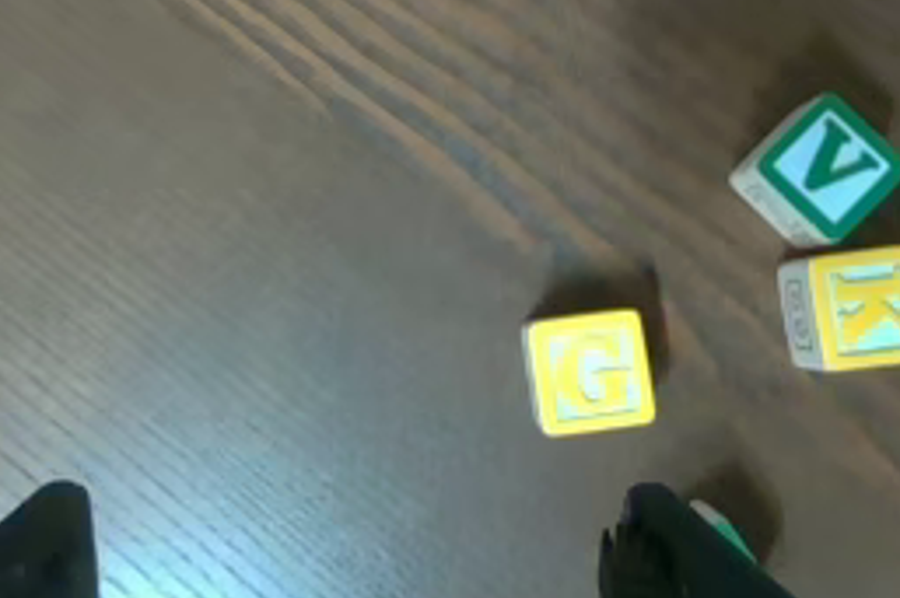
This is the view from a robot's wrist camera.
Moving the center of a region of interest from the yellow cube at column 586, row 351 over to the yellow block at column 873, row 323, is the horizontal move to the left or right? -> right
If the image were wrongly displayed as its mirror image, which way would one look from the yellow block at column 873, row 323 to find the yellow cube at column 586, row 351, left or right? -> right
